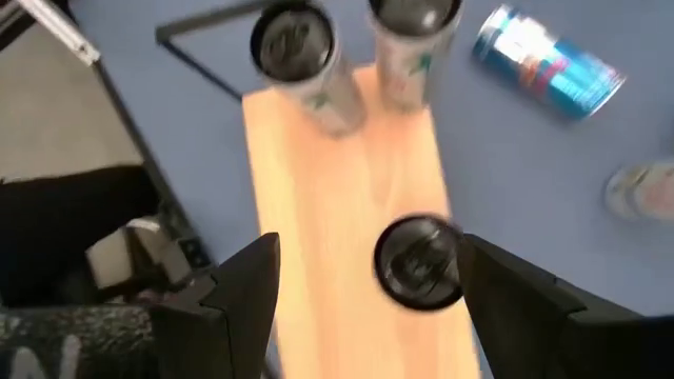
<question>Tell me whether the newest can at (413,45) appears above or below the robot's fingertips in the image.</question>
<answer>above</answer>
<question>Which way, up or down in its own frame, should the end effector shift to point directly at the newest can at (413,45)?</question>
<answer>up</answer>
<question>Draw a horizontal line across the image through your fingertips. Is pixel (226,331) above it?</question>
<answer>no</answer>
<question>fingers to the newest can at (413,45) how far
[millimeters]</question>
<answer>154 millimeters</answer>
